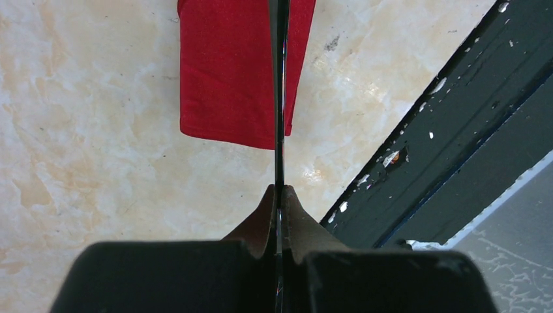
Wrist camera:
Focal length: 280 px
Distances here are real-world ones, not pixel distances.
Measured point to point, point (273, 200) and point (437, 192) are 19 centimeters apart.
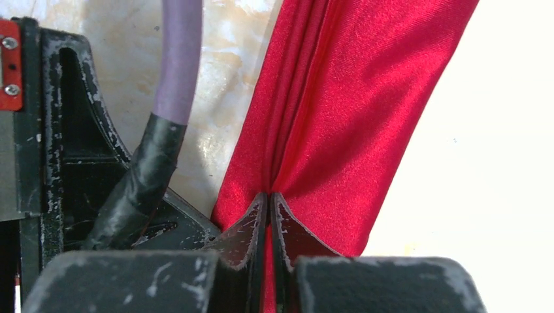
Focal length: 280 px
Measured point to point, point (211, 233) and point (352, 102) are 10 centimeters apart.
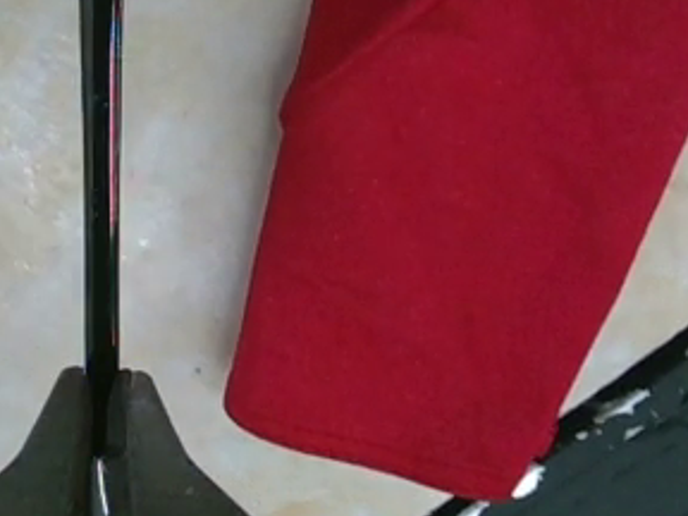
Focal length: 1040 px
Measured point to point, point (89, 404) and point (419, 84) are 12 centimeters apart.
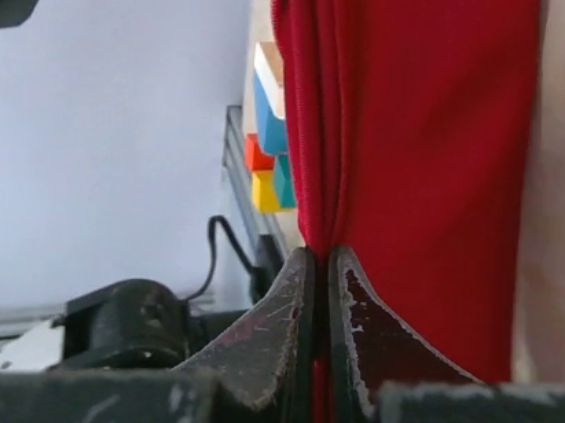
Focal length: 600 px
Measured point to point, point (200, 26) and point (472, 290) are 50 centimeters apart.
